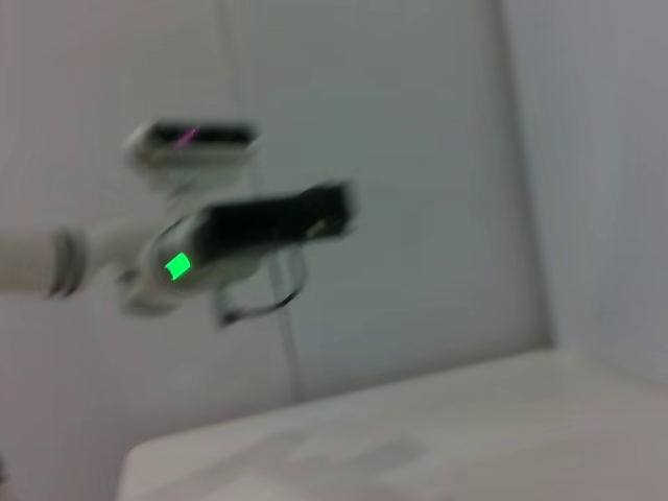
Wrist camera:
1. The spot at (399,321) is how far from the camera?
85.7 centimetres
2. The spot at (468,16) is how far from the camera?
82.2 centimetres
3. The spot at (534,385) is how far from the camera?
77.6 centimetres
4. The spot at (76,117) is how far from the camera?
75.5 centimetres
5. The spot at (547,468) is how far from the camera?
58.1 centimetres
6. The spot at (362,305) is how far from the camera?
84.5 centimetres
7. Let me know the depth of the spot at (482,423).
69.5 centimetres
8. Straight-line distance, the spot at (362,305) to the spot at (534,385)?
23.7 centimetres
